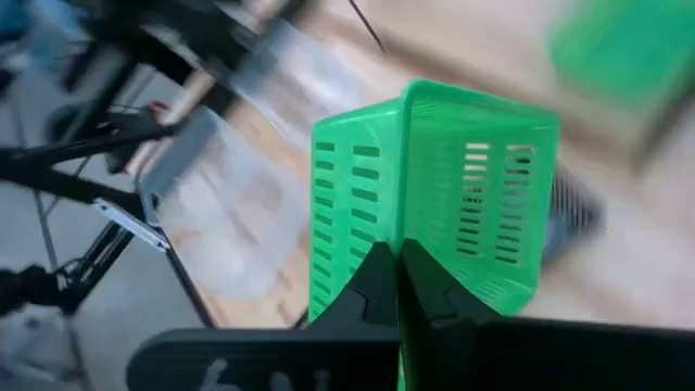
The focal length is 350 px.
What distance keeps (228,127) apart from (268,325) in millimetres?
420

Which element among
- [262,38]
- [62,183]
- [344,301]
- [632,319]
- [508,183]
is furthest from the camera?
[262,38]

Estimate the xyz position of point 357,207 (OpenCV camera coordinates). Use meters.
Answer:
(0.003, 0.004, 0.128)

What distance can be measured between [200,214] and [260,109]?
240mm

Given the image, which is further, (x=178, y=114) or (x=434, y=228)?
(x=178, y=114)

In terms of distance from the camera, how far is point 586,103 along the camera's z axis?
372mm

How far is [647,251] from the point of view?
34.6cm

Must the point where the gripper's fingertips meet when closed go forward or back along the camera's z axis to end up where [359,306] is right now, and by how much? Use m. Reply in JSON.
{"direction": "back", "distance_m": 0.043}

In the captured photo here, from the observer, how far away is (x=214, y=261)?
0.635 metres

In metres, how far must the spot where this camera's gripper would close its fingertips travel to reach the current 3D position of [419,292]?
0.037

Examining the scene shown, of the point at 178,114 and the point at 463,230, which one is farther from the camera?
the point at 178,114

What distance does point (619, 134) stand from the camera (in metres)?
0.348

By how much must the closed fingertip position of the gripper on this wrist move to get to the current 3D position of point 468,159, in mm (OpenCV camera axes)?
(54, -39, 79)

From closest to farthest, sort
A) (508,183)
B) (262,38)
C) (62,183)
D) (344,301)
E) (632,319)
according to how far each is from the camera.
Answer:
(344,301)
(508,183)
(632,319)
(62,183)
(262,38)

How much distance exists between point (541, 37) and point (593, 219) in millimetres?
224

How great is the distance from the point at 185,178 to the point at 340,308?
2.549 ft

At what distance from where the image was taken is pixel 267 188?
2.059ft

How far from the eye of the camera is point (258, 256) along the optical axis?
0.587 m

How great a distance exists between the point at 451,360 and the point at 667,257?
1.334ft

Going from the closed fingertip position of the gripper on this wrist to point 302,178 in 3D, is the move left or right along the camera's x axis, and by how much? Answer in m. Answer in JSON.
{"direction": "left", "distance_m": 0.087}

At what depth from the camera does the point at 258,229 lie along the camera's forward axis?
60.7cm

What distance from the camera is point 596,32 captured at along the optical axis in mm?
393

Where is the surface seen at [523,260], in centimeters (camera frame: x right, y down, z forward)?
(9.3, 3.3, 18.6)

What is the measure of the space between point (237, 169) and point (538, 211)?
1.957ft

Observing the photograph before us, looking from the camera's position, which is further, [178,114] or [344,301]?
[178,114]

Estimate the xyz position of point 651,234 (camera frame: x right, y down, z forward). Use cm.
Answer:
(30.2, 3.7, 34.9)

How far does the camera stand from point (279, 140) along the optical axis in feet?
2.143
